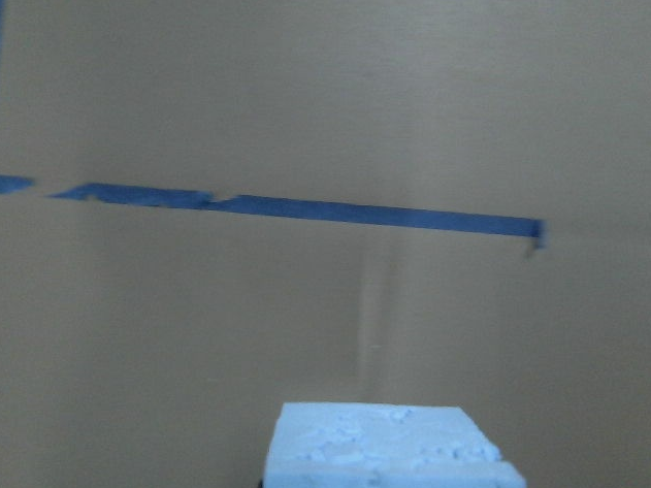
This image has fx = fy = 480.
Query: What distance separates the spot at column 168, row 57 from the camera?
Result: approximately 10.1 inches
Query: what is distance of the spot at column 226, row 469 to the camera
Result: approximately 10.0 inches
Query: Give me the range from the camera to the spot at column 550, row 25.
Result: approximately 10.4 inches
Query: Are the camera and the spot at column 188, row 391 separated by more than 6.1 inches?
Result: yes
